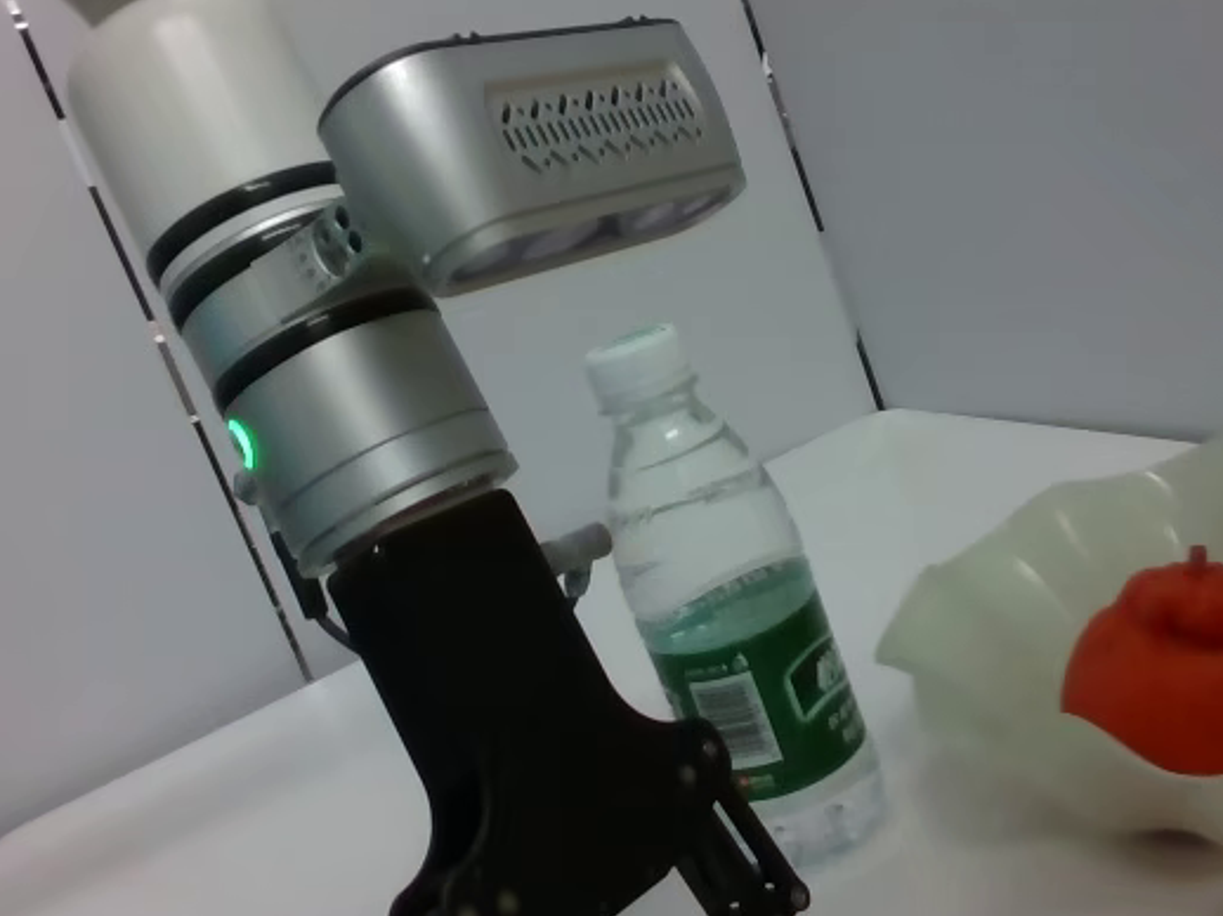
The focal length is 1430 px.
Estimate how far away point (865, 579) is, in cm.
68.2
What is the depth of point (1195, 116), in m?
0.623
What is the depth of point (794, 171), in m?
0.926
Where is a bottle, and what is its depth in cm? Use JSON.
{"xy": [728, 607], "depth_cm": 44.7}
